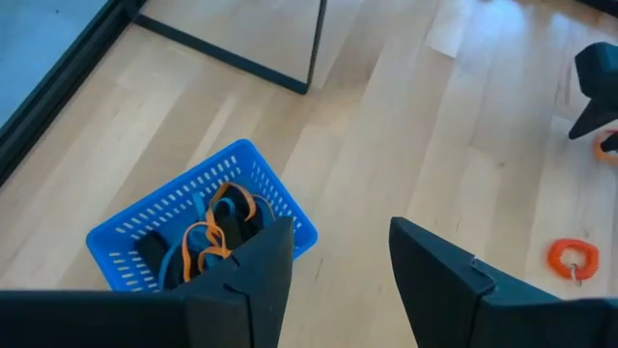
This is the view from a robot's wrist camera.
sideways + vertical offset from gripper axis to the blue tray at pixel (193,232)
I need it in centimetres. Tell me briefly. Move 11.8 cm to the left and 8.8 cm down.
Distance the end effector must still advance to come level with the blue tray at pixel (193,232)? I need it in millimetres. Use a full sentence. In the gripper's forward direction, the gap from the tips to the blue tray at pixel (193,232) measures 151 mm.
